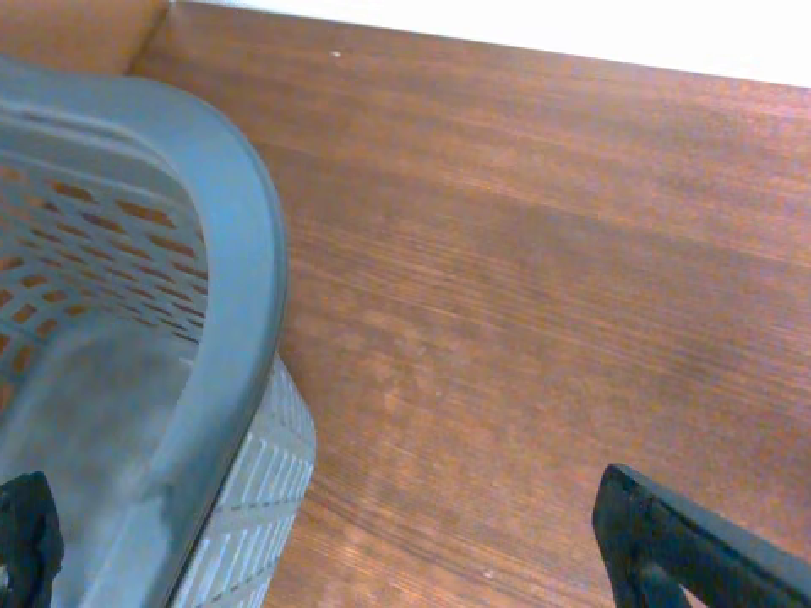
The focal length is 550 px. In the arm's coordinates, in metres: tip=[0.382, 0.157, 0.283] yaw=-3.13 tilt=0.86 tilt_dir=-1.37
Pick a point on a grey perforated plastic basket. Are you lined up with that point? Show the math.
Grey perforated plastic basket: at (32, 208)
Going straight down, the gripper lands at: (421, 521)
Error right in the image ≈ -0.159 m
Error up in the image ≈ 0.129 m
Image right, in the arm's axes = (cos(yaw), sin(yaw)) = (cos(-3.13), sin(-3.13)) = (-1.000, -0.012)
Image up, in the arm's axes = (-sin(yaw), cos(yaw)) = (0.012, -1.000)
Move = error right * image right + error up * image up = -0.159 * (-1.000, -0.012) + 0.129 * (0.012, -1.000) = (0.161, -0.127) m
Target = tip + move = (0.382, 0.157) + (0.161, -0.127) = (0.543, 0.030) m
Length of the move = sqrt(0.161^2 + (-0.127)^2) = 0.205 m
Lined up (within 0.02 m)? 0.205 >= 0.02, so no
